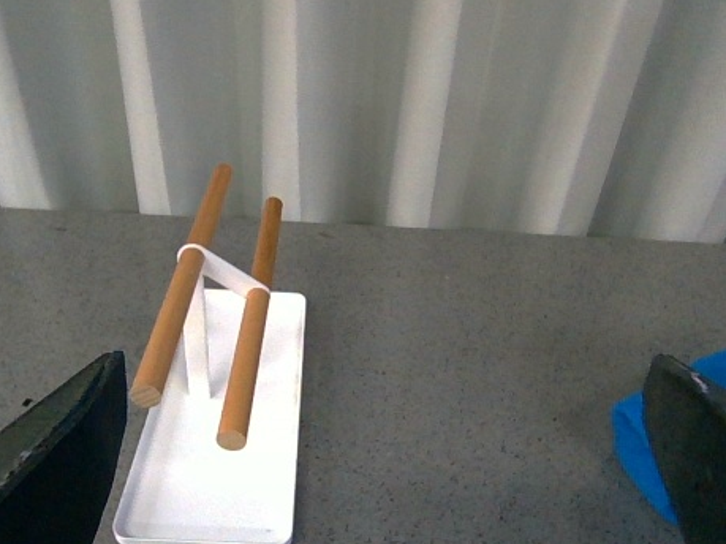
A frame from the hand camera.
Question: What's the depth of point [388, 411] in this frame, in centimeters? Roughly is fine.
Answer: 48 centimeters.

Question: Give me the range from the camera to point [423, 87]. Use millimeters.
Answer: 609 millimeters.

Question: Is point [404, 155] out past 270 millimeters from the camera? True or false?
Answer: True.

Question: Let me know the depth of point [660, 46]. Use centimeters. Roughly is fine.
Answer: 62 centimeters.

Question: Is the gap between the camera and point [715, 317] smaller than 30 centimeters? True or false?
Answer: False.

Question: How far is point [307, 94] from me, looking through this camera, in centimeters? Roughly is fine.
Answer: 61 centimeters.

